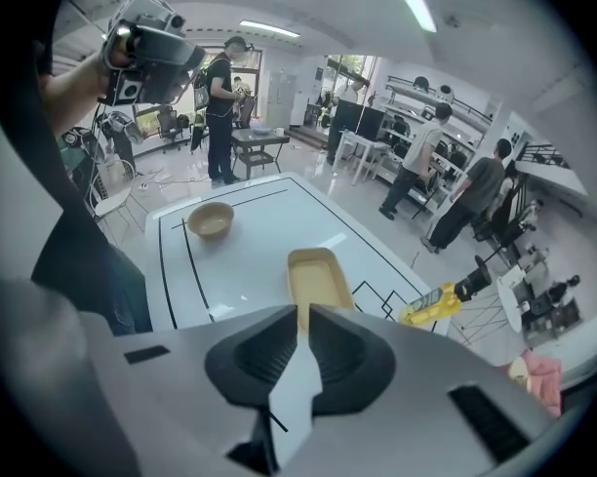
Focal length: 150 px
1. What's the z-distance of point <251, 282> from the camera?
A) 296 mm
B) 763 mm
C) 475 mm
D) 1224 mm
A)
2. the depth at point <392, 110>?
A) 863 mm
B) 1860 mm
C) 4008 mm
B)
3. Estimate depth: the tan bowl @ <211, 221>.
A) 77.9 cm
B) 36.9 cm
B)
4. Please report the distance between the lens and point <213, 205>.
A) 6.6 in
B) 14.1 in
B)
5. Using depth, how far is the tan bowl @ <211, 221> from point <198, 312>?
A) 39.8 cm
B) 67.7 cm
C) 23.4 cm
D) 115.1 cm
C)
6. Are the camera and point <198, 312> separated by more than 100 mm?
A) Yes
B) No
A)
